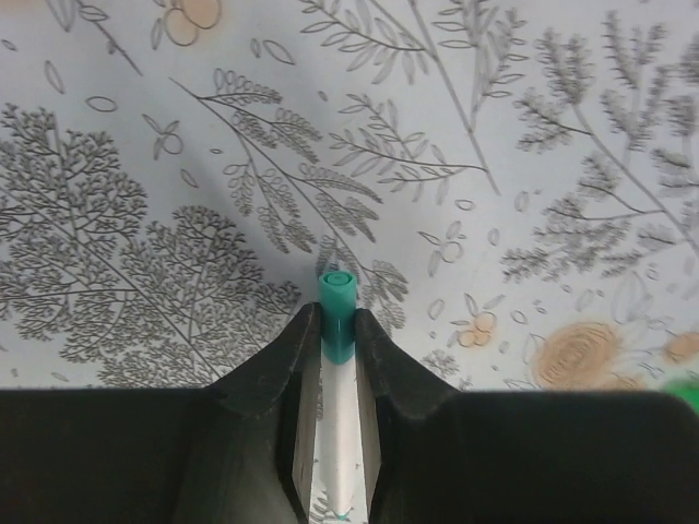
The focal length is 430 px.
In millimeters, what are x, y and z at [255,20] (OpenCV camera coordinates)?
(-23, -64, 111)

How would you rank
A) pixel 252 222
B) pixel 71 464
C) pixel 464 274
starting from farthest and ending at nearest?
pixel 464 274, pixel 252 222, pixel 71 464

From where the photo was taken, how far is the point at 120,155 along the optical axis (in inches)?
4.79

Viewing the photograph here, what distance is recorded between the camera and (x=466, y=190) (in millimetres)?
142

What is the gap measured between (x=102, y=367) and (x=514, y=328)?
0.159 m

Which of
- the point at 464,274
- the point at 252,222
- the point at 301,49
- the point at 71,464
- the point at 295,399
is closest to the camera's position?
the point at 71,464

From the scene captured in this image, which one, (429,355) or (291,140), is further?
(429,355)

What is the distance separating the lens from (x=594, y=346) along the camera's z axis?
184mm

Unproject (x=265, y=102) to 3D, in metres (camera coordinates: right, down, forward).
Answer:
(-0.021, -0.046, 0.121)

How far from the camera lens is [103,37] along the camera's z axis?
10.8 centimetres

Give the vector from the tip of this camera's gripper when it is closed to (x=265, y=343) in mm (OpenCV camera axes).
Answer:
(-26, 11, 10)

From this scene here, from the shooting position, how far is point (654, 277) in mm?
171

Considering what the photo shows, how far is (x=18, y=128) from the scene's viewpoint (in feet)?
0.377

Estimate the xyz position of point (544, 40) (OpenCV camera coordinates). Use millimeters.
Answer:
(59, -66, 123)

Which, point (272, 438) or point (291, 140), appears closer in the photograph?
point (272, 438)

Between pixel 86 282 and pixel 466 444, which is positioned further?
pixel 86 282

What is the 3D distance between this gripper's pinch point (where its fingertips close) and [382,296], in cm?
1.9

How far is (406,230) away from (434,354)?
57 mm

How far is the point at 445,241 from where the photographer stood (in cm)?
15.0

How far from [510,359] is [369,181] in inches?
4.00

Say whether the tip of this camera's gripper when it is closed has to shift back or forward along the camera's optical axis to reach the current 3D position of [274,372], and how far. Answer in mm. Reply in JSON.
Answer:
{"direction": "back", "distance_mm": 61}

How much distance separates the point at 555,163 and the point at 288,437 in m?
0.127

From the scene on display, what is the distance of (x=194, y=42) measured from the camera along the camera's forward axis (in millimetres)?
112

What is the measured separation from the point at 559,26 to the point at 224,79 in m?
0.097

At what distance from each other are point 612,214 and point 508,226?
1.58 inches

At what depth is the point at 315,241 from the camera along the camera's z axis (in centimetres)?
14.3

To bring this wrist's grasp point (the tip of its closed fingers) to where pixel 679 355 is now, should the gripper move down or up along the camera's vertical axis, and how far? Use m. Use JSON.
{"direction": "down", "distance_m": 0.023}
